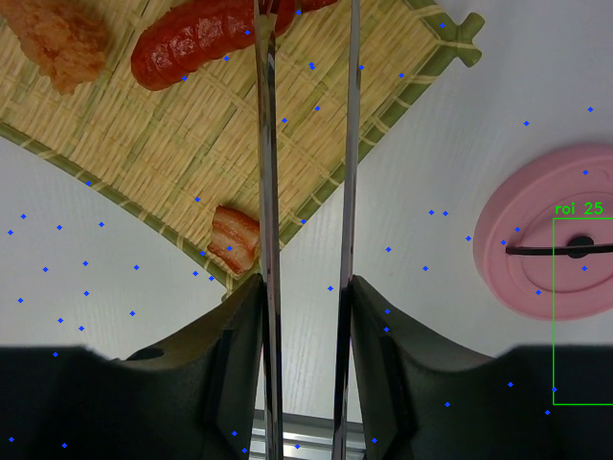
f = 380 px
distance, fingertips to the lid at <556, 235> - 7 inches.
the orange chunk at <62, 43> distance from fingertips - 6 inches.
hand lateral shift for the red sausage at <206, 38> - 2 inches left.
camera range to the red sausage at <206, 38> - 7 inches.
